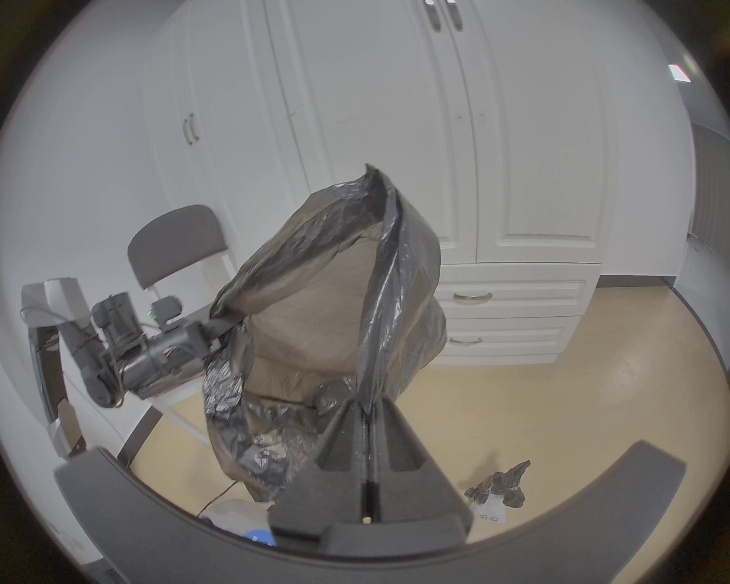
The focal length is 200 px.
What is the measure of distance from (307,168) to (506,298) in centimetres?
63.2

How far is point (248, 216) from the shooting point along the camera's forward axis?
555mm

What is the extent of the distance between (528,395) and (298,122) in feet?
3.483

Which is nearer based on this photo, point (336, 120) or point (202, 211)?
point (336, 120)

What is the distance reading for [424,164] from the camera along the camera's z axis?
1.196 ft

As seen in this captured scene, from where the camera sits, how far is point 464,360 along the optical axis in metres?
0.670

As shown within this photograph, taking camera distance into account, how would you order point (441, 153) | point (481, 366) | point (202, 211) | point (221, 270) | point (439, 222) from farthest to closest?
point (221, 270) → point (481, 366) → point (202, 211) → point (439, 222) → point (441, 153)

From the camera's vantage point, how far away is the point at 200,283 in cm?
84.0

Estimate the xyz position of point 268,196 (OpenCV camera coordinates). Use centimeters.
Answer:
(-27.8, -27.9, 49.8)

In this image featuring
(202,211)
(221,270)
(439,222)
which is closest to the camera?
(439,222)

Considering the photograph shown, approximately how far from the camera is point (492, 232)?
40.3cm

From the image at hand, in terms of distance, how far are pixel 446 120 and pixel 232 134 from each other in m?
0.568

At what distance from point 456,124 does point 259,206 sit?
21.93 inches

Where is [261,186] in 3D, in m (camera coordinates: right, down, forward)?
(-0.296, -0.308, 0.483)

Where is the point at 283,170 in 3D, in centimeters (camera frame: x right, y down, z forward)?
(-21.4, -32.3, 44.4)

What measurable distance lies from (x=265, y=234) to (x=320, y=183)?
0.864ft

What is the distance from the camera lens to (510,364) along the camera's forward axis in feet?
2.061

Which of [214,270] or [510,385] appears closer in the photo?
[510,385]

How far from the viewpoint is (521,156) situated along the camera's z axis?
0.945 ft

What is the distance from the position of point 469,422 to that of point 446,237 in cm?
56.8

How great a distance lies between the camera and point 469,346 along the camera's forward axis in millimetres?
621

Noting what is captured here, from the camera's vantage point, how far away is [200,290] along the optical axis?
2.789 feet

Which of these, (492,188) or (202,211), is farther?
(202,211)
